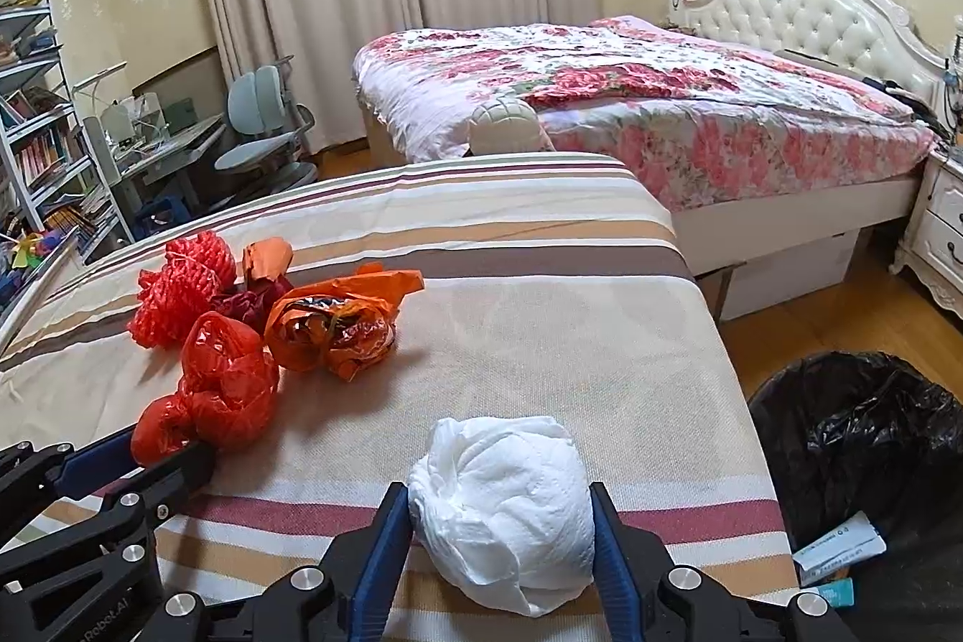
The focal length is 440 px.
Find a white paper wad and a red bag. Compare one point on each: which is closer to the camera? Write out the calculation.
White paper wad: pixel (498, 547), depth ≈ 9.3 cm
Red bag: pixel (225, 382), depth ≈ 13.4 cm
Depths: 9.3 < 13.4
Closer to the camera: white paper wad
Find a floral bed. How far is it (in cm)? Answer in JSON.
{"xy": [641, 95], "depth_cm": 54.9}
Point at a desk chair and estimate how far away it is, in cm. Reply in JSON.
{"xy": [261, 116], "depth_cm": 177.8}
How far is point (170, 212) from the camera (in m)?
1.44
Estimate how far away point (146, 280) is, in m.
0.20
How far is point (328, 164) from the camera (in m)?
2.29
